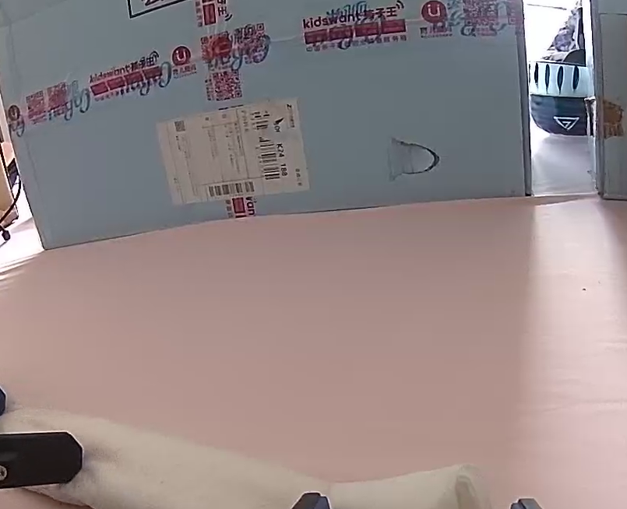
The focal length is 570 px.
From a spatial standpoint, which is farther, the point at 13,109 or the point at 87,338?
the point at 13,109

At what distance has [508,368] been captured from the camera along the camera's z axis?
222 mm

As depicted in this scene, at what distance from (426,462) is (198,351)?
14.6cm

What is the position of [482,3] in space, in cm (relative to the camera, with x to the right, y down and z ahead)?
(10.6, -17.7, 36.3)

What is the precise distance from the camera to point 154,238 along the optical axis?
19.44 inches

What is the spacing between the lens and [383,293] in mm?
306

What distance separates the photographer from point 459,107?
0.398 meters

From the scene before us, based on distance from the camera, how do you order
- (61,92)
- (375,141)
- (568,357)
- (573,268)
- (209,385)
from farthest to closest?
1. (61,92)
2. (375,141)
3. (573,268)
4. (209,385)
5. (568,357)

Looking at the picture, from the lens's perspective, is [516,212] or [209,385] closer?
[209,385]

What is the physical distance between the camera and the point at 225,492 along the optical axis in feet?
0.500

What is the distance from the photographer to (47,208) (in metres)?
0.542

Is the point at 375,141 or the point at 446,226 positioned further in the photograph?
the point at 375,141

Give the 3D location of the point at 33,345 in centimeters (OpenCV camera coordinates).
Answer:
(-18.5, 4.9, 34.8)

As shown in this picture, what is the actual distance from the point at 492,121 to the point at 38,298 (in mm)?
368

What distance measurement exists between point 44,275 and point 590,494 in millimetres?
471

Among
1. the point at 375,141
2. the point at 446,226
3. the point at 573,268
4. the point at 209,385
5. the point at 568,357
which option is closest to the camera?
the point at 568,357

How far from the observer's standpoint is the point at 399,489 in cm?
11.9

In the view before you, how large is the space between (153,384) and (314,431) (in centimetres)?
9.8

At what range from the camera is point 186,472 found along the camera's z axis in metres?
0.167

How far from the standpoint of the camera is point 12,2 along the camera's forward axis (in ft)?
1.537

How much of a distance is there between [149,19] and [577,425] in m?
0.432

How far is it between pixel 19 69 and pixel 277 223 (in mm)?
308

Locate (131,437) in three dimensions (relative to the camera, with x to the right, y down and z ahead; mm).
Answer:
(-69, 63, 200)
